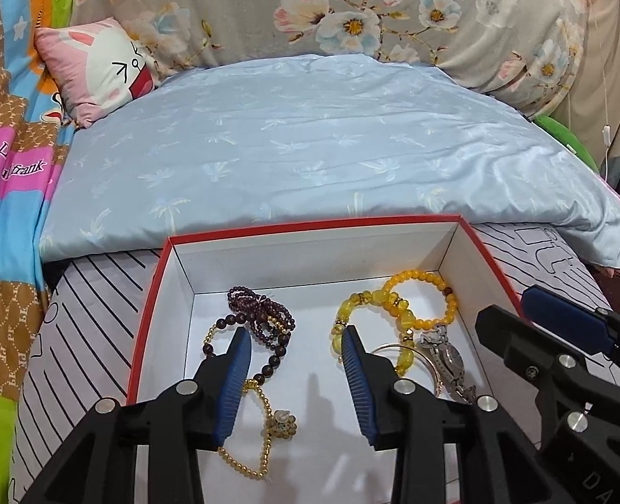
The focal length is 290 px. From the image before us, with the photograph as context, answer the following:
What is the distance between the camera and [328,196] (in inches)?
10.51

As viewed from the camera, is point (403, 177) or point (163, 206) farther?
point (403, 177)

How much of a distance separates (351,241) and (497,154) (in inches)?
14.94

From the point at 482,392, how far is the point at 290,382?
143 mm

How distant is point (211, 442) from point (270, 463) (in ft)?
0.349

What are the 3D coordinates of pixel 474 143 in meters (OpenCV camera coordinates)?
(0.284, -0.186, 0.406)

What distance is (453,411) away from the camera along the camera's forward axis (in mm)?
68

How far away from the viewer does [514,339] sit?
0.276 feet

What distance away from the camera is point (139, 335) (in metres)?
0.129

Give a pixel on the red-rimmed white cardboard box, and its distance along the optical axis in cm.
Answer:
[147, 323], 13.8 cm

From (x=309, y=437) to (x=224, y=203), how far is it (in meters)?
0.210

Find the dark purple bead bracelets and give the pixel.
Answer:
[264,311]

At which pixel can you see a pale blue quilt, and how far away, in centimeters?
(317, 143), 35.4 centimeters

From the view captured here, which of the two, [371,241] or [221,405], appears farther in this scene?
[371,241]

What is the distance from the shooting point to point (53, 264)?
0.234 meters

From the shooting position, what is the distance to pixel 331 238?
205mm

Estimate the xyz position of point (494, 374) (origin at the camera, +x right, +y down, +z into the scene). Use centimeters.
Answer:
(13.8, 8.9, 16.4)

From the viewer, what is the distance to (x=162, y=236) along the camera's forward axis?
23.8cm

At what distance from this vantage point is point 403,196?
0.271 metres

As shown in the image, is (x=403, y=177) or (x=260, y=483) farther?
(x=403, y=177)
